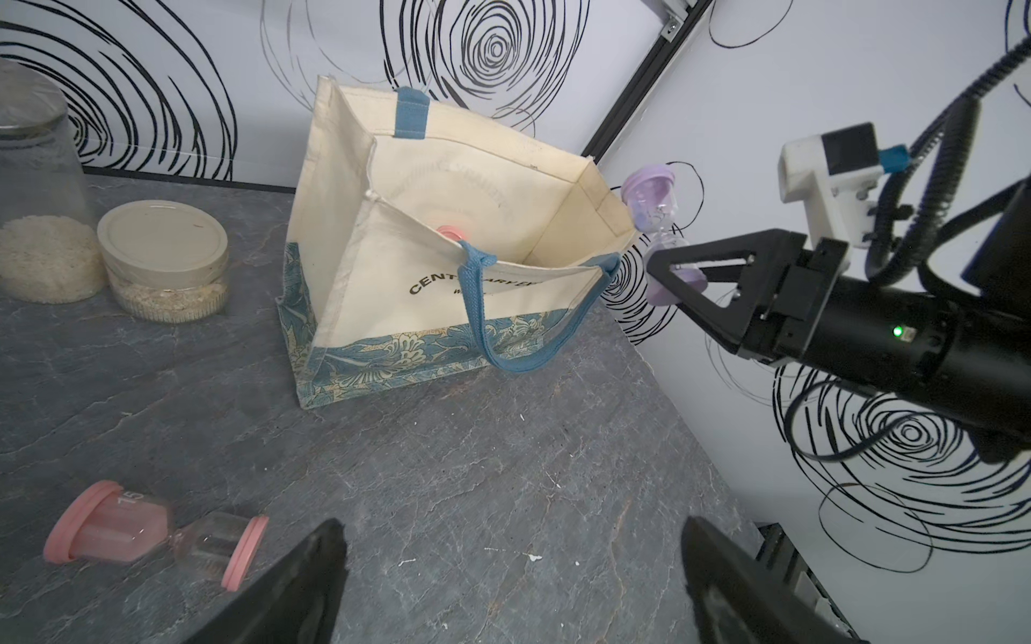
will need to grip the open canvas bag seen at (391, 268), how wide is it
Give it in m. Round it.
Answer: 0.30m
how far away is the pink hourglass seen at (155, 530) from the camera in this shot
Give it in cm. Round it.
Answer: 24cm
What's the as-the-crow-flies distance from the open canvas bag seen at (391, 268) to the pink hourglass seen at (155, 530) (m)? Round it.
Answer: 0.22m
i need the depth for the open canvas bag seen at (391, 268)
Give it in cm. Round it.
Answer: 27cm
